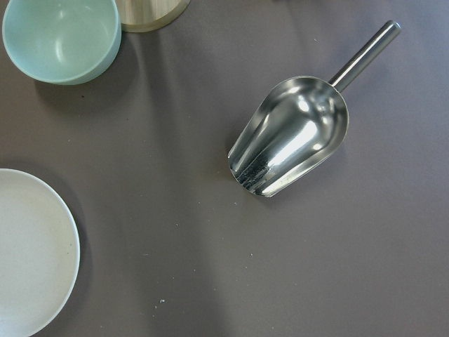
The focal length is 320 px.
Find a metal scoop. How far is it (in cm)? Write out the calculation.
Position in the image: (297, 128)
Endpoints: (287, 79), (347, 126)
Span in pixels = √((347 − 287)² + (126 − 79)²) = 76 px
Actual span ≈ 8.3 cm
Depth = focal length × actual span ÷ span in pixels = 320 × 8.3 ÷ 76 = 34.9 cm
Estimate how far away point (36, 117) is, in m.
0.413
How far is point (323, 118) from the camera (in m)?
0.361
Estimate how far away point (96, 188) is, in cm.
40.1
